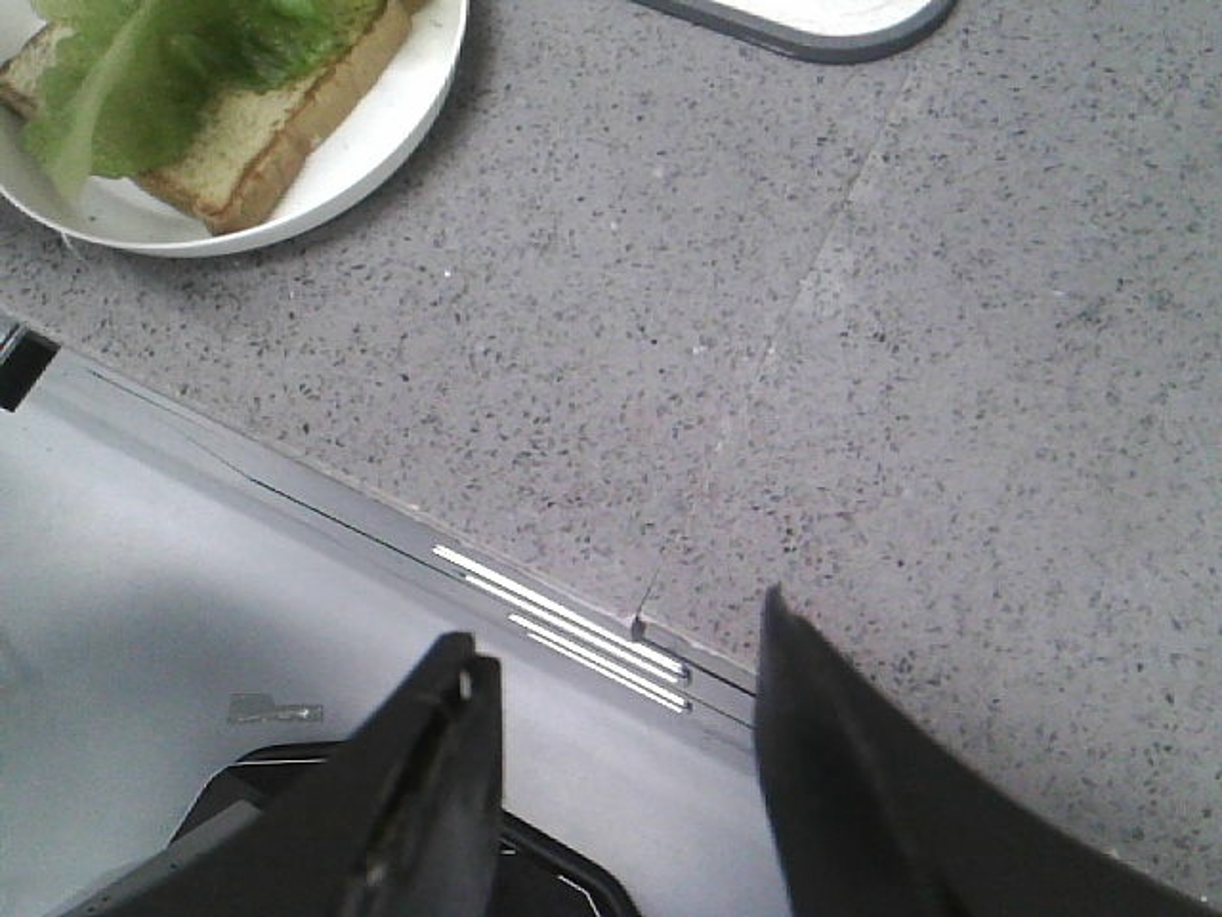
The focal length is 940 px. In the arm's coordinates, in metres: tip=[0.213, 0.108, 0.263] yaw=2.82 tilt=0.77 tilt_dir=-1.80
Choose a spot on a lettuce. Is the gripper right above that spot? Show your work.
Lettuce: pixel (134, 77)
Going straight down, the gripper lands at: (711, 827)
Error right in the image: about -0.162 m
Error up in the image: about 0.208 m
Image right, in the arm's axes = (cos(yaw), sin(yaw)) = (cos(2.82), sin(2.82)) = (-0.949, 0.316)
Image up, in the arm's axes = (-sin(yaw), cos(yaw)) = (-0.316, -0.949)
Move = error right * image right + error up * image up = -0.162 * (-0.949, 0.316) + 0.208 * (-0.316, -0.949) = (0.088, -0.249) m
Target = tip + move = (0.213, 0.108) + (0.088, -0.249) = (0.301, -0.141) m
Distance to move = sqrt(0.088^2 + (-0.249)^2) = 0.264 m
Lined up (within 0.02 m)? 0.264 >= 0.02, so no
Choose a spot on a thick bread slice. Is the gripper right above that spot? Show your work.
Thick bread slice: pixel (256, 138)
Going straight down, the gripper lands at: (711, 827)
Error right in the image: about -0.130 m
Error up in the image: about 0.198 m
Image right, in the arm's axes = (cos(yaw), sin(yaw)) = (cos(2.82), sin(2.82)) = (-0.949, 0.316)
Image up, in the arm's axes = (-sin(yaw), cos(yaw)) = (-0.316, -0.949)
Move = error right * image right + error up * image up = -0.130 * (-0.949, 0.316) + 0.198 * (-0.316, -0.949) = (0.061, -0.229) m
Target = tip + move = (0.213, 0.108) + (0.061, -0.229) = (0.274, -0.121) m
Distance to move = sqrt(0.061^2 + (-0.229)^2) = 0.237 m
Lined up (within 0.02 m)? 0.237 >= 0.02, so no
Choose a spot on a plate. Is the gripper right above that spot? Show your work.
Plate: pixel (111, 214)
Going straight down, the gripper lands at: (711, 827)
Error right in the image: about -0.190 m
Error up in the image: about 0.187 m
Image right, in the arm's axes = (cos(yaw), sin(yaw)) = (cos(2.82), sin(2.82)) = (-0.949, 0.316)
Image up, in the arm's axes = (-sin(yaw), cos(yaw)) = (-0.316, -0.949)
Move = error right * image right + error up * image up = -0.190 * (-0.949, 0.316) + 0.187 * (-0.316, -0.949) = (0.121, -0.238) m
Target = tip + move = (0.213, 0.108) + (0.121, -0.238) = (0.334, -0.130) m
Distance to move = sqrt(0.121^2 + (-0.238)^2) = 0.267 m
Lined up (within 0.02 m)? 0.267 >= 0.02, so no
